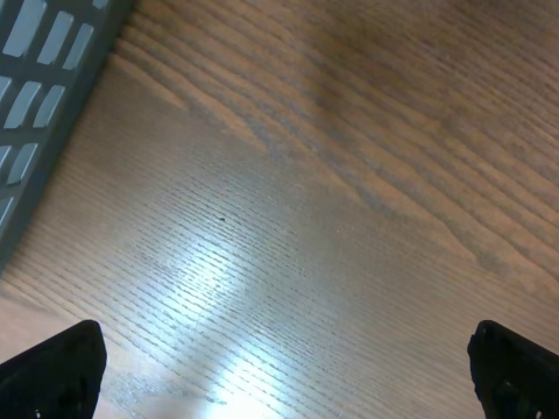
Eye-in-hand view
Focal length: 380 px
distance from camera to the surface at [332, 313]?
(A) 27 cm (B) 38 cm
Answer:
(A) 27 cm
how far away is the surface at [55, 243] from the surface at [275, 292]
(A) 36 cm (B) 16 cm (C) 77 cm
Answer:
(B) 16 cm
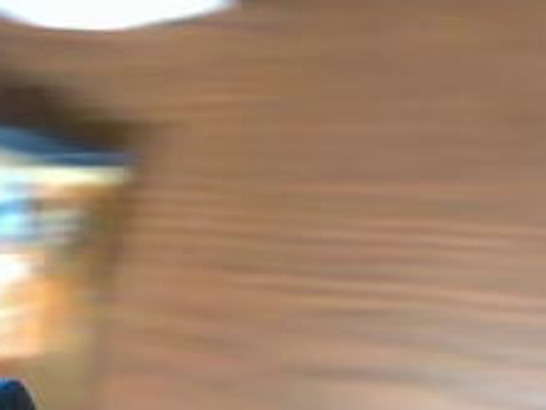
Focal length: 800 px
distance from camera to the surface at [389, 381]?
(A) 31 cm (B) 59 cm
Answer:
(A) 31 cm
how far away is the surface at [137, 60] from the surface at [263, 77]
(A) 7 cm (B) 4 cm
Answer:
(A) 7 cm
